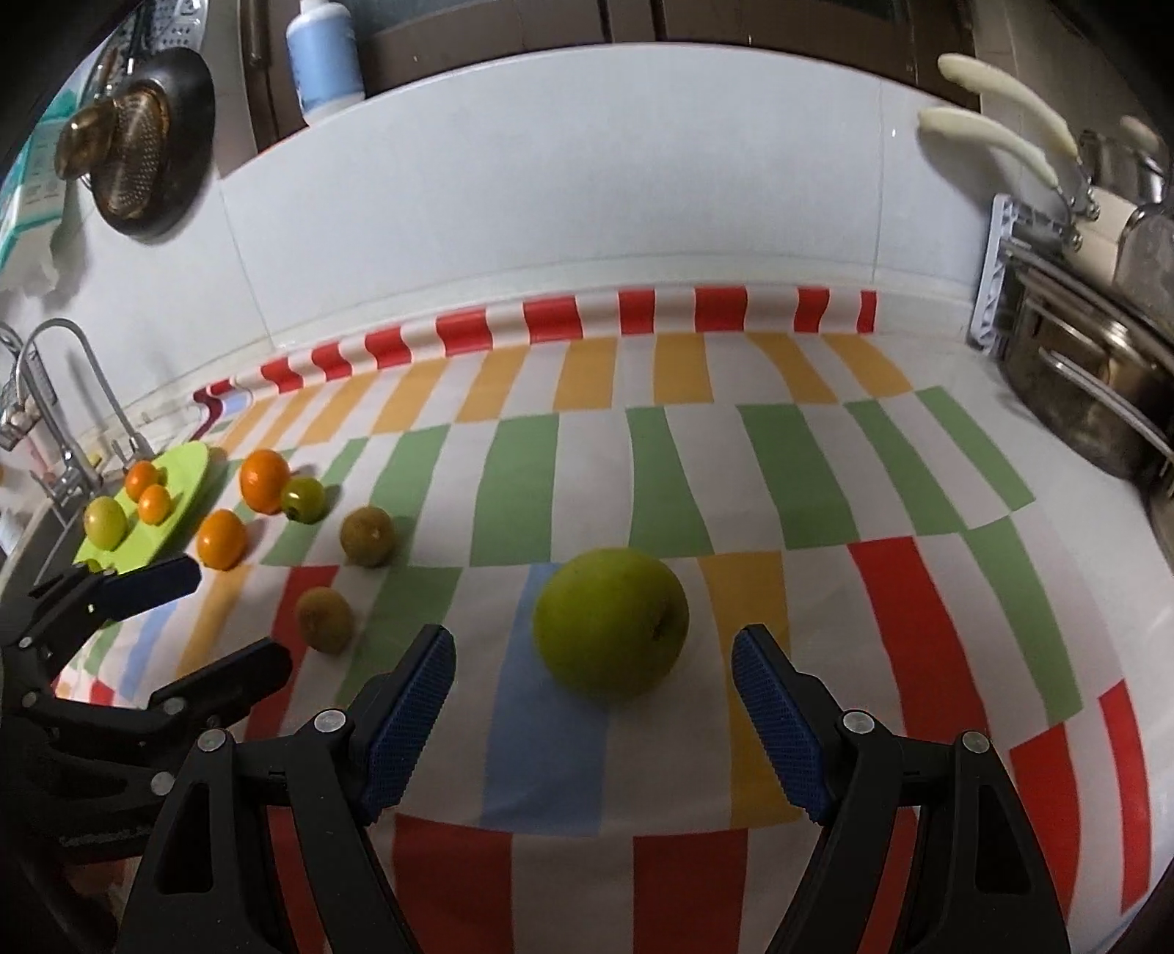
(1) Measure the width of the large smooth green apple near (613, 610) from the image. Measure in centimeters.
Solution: About 4.6 cm.
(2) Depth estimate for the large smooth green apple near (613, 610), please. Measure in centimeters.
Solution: Around 12.1 cm.
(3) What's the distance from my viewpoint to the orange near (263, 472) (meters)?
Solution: Its depth is about 0.223 m.
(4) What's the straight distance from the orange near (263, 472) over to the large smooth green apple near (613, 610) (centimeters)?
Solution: Just about 23.6 cm.
